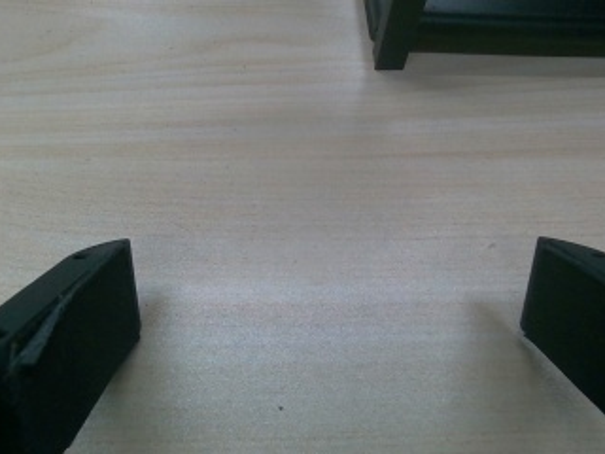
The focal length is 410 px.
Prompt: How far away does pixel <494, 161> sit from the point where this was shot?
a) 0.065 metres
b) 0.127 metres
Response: b

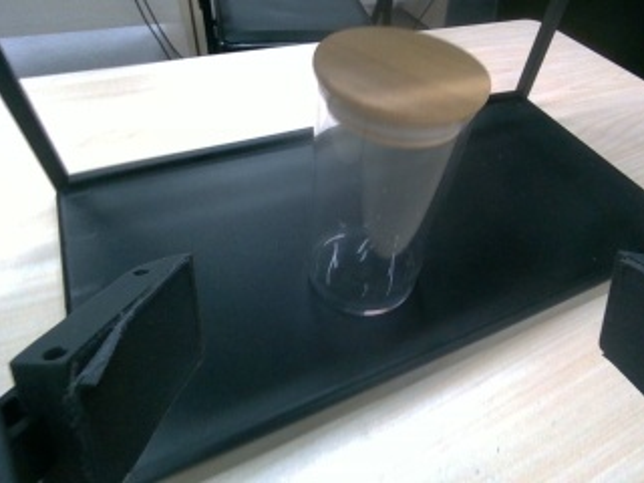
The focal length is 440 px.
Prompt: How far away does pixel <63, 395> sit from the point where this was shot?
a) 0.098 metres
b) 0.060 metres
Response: b

